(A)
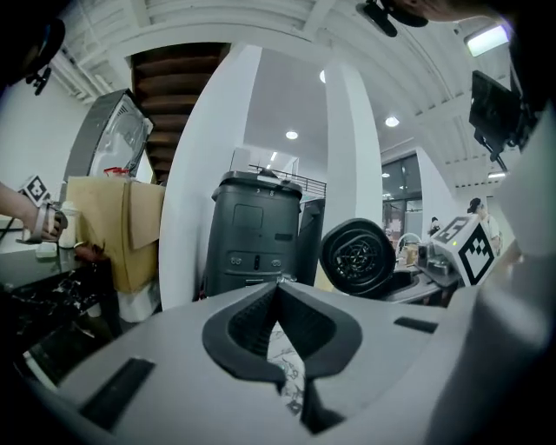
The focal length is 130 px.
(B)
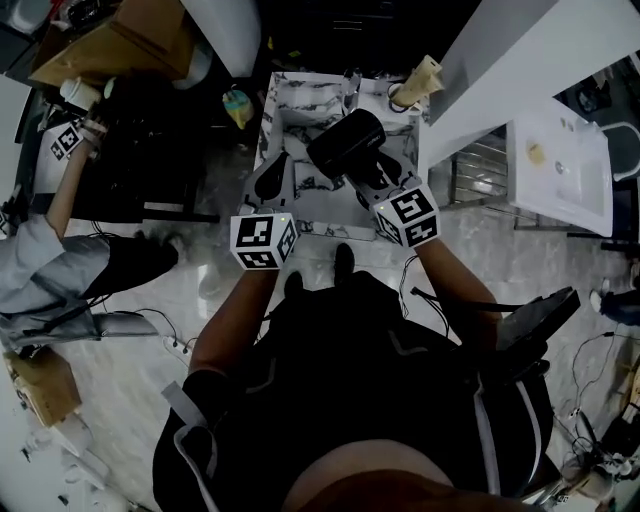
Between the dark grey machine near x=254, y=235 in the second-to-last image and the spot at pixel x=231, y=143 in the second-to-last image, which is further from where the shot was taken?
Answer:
the spot at pixel x=231, y=143 in the second-to-last image
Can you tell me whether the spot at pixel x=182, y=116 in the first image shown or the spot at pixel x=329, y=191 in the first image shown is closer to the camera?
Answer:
the spot at pixel x=329, y=191 in the first image shown
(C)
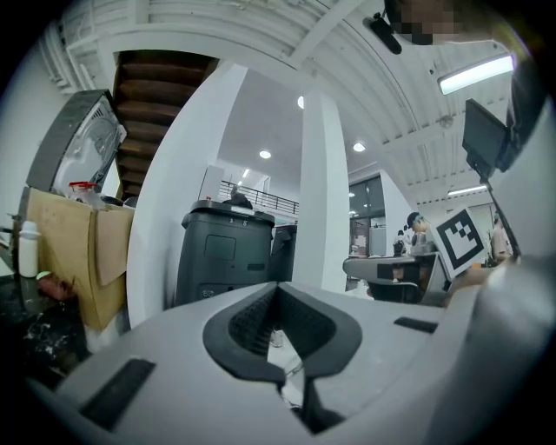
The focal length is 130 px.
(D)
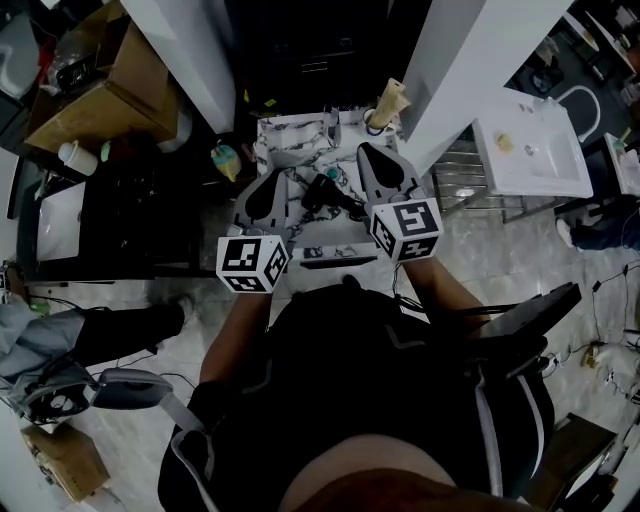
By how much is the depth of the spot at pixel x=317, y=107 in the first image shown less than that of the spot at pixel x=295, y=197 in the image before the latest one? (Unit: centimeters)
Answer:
391.3 cm
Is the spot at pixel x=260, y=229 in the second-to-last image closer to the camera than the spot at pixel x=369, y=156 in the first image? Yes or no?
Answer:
no
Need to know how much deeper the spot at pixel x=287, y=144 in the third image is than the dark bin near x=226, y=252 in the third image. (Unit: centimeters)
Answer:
412.6 cm
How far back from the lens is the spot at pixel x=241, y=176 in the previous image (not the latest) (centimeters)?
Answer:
620.4 cm
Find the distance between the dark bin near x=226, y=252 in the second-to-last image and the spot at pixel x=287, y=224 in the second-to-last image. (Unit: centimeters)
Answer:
62.5 cm
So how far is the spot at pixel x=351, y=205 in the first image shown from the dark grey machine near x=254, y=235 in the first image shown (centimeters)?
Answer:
50.5 cm
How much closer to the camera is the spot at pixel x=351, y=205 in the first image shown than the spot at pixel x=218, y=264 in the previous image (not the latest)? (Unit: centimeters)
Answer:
10.4 cm
